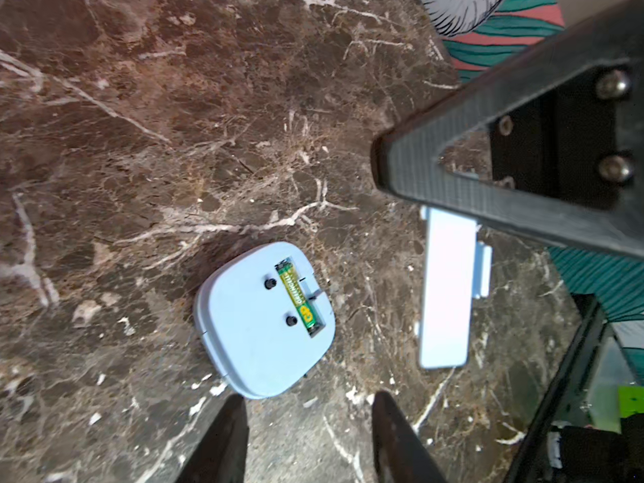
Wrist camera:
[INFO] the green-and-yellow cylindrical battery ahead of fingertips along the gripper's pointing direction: 14.3 cm
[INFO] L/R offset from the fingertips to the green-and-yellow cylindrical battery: Left 0.6 cm
